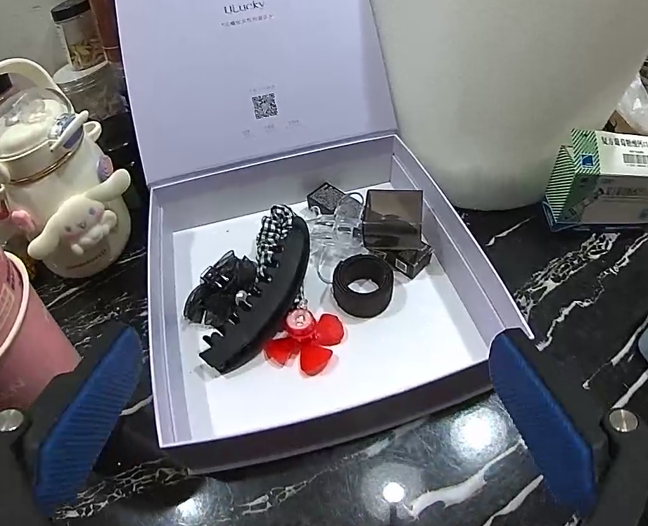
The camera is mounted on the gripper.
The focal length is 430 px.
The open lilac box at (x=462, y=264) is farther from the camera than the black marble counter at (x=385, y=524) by 8.1 cm.
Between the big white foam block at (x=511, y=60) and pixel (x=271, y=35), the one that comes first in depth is the big white foam block at (x=511, y=60).
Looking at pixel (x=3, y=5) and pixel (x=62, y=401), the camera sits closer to pixel (x=62, y=401).
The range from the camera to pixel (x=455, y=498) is 23.1 cm.
